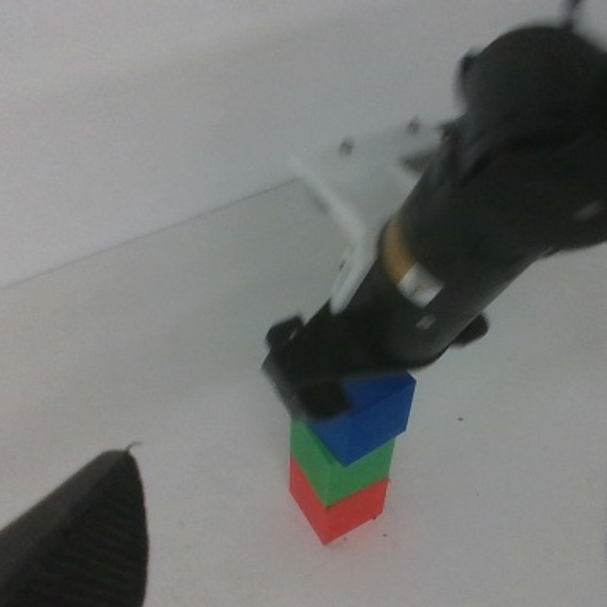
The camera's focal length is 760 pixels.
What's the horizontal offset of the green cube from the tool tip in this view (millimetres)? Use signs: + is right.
-14
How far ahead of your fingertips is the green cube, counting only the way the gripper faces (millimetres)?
303
